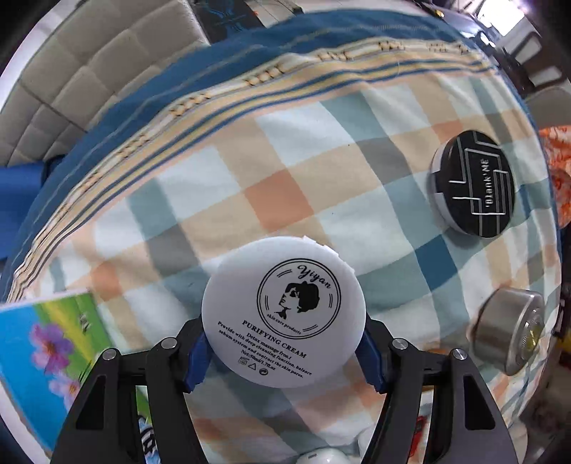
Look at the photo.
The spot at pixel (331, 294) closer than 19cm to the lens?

Yes.

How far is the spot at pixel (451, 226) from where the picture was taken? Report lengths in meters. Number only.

0.125

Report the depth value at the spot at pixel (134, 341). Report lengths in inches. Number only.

5.2

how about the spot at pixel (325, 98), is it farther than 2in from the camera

Yes.

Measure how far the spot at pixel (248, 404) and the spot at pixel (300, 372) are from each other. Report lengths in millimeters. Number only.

89

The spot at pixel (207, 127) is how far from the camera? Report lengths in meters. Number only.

0.126

